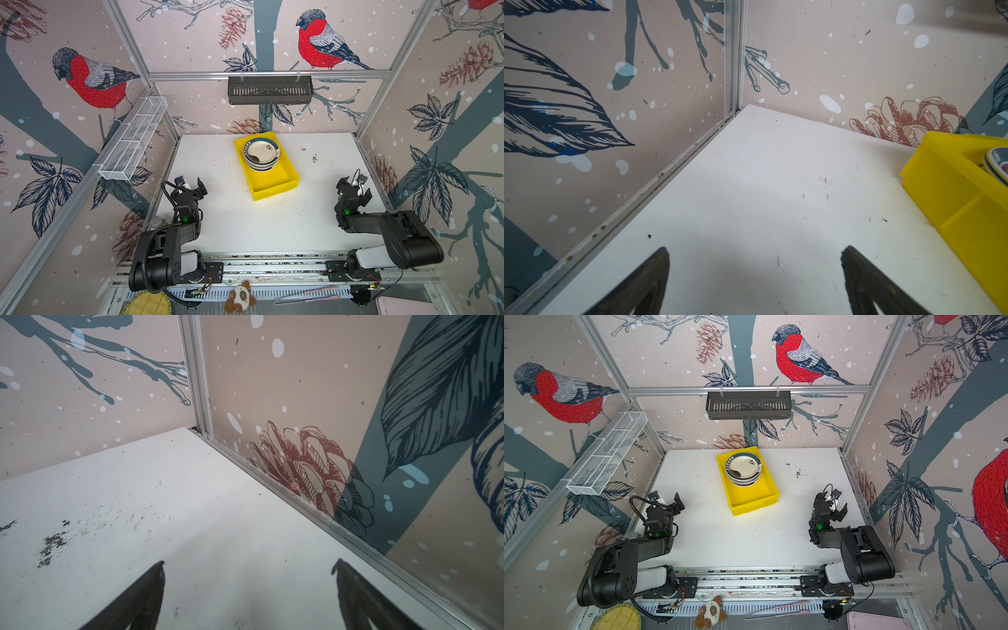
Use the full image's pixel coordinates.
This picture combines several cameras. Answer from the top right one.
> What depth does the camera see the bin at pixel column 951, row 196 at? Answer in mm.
237mm.
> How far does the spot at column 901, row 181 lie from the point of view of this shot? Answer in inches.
13.1in.
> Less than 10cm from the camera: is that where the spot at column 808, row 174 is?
Nope.
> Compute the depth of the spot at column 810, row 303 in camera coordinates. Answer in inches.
7.0in.
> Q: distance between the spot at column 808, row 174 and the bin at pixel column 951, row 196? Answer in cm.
18.7cm.
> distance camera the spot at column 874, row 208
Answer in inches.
11.0in.
